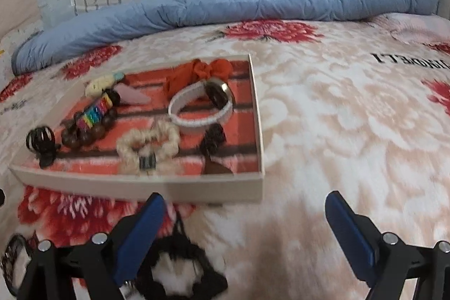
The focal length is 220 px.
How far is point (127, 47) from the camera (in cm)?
57.1
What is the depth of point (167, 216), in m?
0.165
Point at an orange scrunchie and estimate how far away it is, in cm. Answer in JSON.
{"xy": [184, 75], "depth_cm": 27.2}
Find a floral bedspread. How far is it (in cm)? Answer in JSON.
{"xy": [418, 133], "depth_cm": 19.9}
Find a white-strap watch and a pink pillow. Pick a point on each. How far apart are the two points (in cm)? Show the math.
White-strap watch: pixel (214, 87), depth ~ 24.1 cm
Pink pillow: pixel (408, 28), depth ~ 50.3 cm
Gap in the image plane ~ 63.1 cm
Depth gap = 50.3 - 24.1 = 26.2 cm
Distance = sqrt(gap in the image plane**2 + depth gap**2) = sqrt(63.1**2 + 26.2**2) = 68.3 cm
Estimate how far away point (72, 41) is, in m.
0.611
